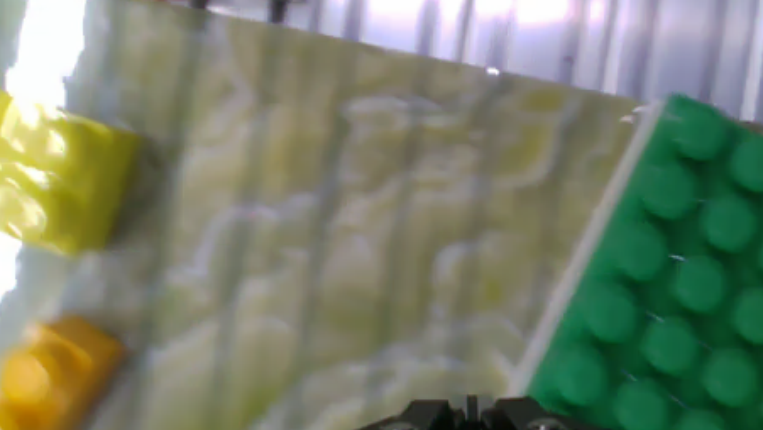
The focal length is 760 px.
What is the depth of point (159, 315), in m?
0.398
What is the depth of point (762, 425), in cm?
36.3
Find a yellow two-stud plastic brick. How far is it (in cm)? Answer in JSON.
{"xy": [48, 170], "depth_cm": 34.5}
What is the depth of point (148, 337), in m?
0.397
